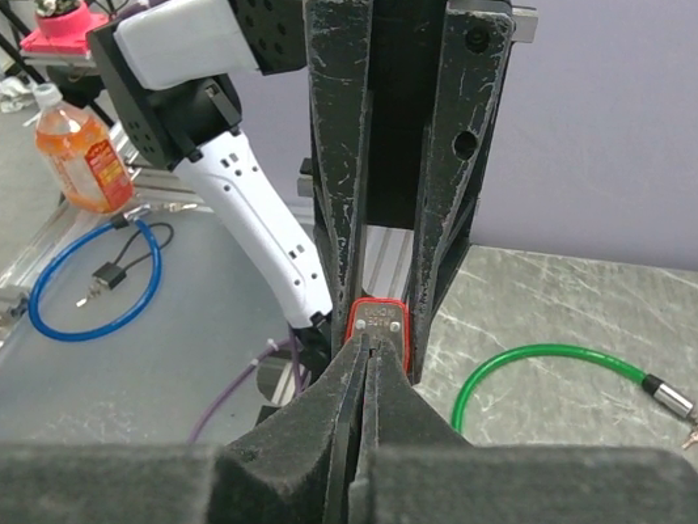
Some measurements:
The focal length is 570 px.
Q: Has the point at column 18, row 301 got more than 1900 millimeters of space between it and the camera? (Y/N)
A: N
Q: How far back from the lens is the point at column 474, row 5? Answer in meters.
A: The depth is 0.176 meters.
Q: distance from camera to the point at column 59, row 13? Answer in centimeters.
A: It's roughly 126.5 centimeters from the lens.
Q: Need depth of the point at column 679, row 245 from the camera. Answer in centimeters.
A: I'd estimate 76.1 centimeters.
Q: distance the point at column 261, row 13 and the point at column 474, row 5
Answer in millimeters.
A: I get 180 millimeters.
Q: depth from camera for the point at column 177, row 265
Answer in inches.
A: The point at column 177, row 265 sits about 33.1 inches away.
